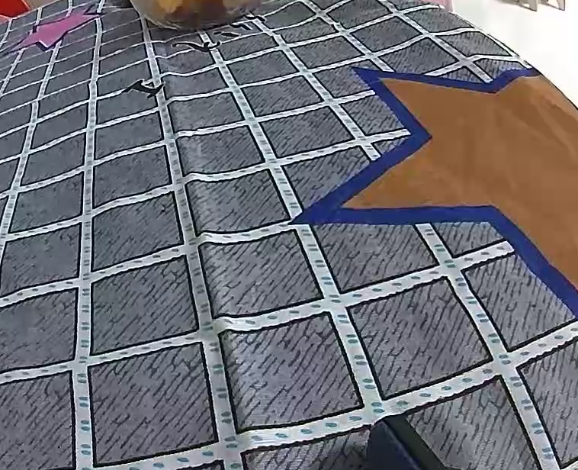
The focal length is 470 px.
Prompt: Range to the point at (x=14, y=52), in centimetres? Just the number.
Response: 40.0

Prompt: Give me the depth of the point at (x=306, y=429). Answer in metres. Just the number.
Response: 0.121

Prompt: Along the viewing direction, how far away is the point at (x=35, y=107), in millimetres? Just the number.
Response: 282

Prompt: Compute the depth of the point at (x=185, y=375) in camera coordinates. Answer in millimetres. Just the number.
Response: 134

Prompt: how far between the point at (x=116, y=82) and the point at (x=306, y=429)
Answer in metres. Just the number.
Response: 0.253

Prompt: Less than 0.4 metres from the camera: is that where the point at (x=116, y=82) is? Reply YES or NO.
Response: YES

